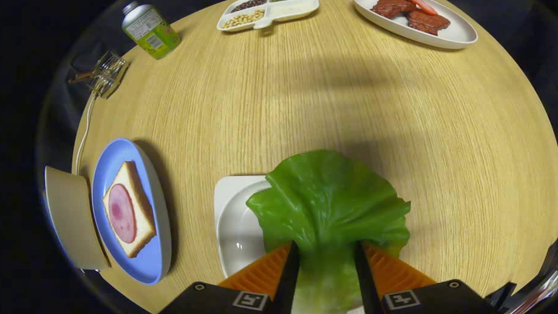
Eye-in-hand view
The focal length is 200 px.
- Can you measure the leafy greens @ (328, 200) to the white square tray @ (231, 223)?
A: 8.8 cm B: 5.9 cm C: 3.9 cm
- A
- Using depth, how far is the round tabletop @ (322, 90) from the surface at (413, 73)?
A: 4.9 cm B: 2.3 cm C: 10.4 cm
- C
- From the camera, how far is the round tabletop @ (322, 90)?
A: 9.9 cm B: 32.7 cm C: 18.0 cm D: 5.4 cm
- C
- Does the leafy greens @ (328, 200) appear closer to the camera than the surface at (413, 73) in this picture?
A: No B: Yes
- B
